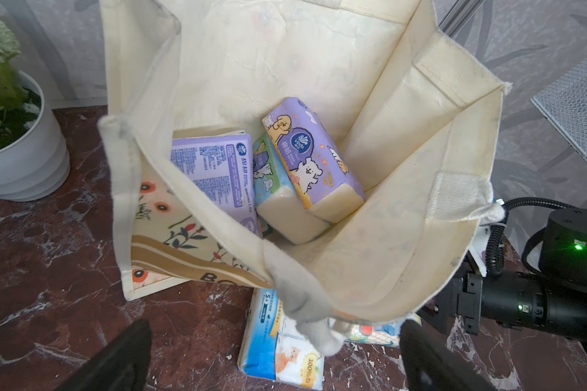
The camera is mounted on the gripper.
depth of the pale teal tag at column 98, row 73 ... Not in frame.
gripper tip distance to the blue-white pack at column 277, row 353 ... 8.1 inches.
